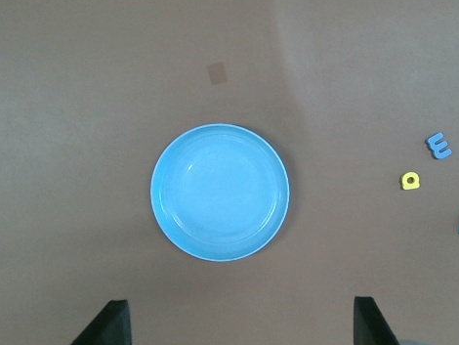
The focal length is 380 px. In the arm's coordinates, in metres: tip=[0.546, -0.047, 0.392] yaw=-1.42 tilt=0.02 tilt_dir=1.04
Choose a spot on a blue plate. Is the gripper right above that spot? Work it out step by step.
Blue plate: at (220, 192)
Where the gripper would land: (264, 184)
Gap right in the picture ~ -0.065 m
Gap up in the picture ~ -0.011 m
Picture right, in the arm's axes = (cos(yaw), sin(yaw)) = (cos(-1.42), sin(-1.42)) = (0.150, -0.989)
Picture up, in the arm's axes = (-sin(yaw), cos(yaw)) = (0.989, 0.150)
Move = gap right * picture right + gap up * picture up = -0.065 * (0.150, -0.989) + (-0.011) * (0.989, 0.150) = (-0.021, 0.063) m
New position = tip + move = (0.546, -0.047) + (-0.021, 0.063) = (0.525, 0.016) m
Length of the move = sqrt((-0.021)**2 + 0.063**2) = 0.066 m
Lined up (within 0.02 m)? 0.066 >= 0.02, so no
